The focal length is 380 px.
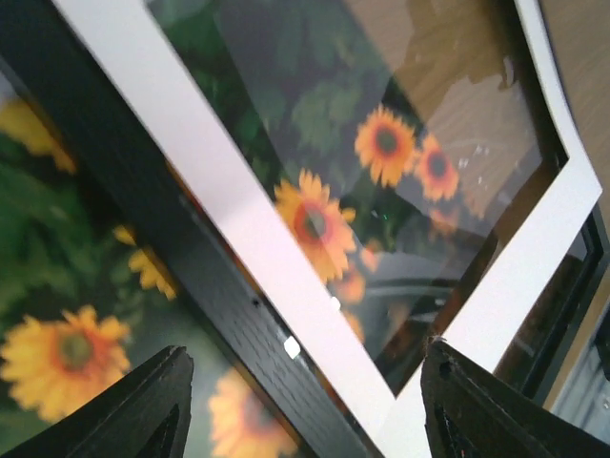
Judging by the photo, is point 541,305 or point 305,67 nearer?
point 305,67

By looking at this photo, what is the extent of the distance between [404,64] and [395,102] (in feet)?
0.092

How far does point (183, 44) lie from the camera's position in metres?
0.162

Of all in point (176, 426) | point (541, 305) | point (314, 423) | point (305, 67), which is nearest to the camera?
point (176, 426)

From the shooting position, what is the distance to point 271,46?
0.611ft

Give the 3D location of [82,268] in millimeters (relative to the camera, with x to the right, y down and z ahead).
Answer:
(-84, 13, 140)

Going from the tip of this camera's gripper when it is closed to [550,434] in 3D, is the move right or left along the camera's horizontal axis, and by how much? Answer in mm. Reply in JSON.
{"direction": "right", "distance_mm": 35}

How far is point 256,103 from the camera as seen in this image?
18.1 cm

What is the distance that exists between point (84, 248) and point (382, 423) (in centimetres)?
17.2

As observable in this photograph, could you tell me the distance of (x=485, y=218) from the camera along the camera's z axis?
0.288 m

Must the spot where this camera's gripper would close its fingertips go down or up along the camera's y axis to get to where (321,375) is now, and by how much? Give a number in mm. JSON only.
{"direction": "down", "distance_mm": 34}

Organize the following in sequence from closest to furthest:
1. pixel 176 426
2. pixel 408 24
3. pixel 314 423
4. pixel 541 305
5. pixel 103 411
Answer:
pixel 103 411 → pixel 176 426 → pixel 314 423 → pixel 408 24 → pixel 541 305

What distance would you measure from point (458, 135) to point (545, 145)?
0.395ft

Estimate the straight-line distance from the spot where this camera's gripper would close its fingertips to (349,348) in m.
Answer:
0.099

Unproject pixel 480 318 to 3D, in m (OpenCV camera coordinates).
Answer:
(0.117, 0.056, 0.245)

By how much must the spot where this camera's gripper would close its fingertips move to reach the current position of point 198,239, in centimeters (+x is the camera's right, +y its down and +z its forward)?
(-4.2, -3.2, 5.2)

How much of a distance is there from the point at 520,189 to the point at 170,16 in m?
0.296

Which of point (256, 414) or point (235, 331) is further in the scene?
point (256, 414)

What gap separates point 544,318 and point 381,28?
26.9cm

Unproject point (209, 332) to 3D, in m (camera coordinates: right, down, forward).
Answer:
(-0.042, 0.044, 0.164)

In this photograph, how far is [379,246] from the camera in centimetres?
22.5

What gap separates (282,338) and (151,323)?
2.20 inches

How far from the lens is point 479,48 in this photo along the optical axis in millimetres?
287

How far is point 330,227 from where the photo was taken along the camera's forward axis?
0.674 feet

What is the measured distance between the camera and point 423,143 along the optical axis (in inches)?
9.79

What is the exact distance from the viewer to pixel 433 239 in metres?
0.253
